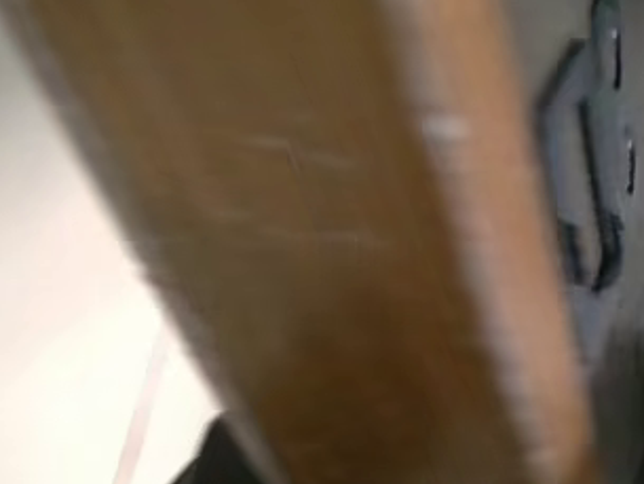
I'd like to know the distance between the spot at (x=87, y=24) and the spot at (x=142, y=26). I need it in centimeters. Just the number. 0.3
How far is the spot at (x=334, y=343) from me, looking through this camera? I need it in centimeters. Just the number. 5.7
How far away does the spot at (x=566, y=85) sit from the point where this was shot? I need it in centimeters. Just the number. 6.4
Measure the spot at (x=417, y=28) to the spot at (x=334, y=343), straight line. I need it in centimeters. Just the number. 2.1
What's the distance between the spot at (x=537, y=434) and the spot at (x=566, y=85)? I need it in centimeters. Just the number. 2.7
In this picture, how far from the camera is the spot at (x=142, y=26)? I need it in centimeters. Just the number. 5.2
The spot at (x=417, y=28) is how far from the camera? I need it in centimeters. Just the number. 4.7
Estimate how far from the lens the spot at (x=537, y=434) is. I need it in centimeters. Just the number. 5.4
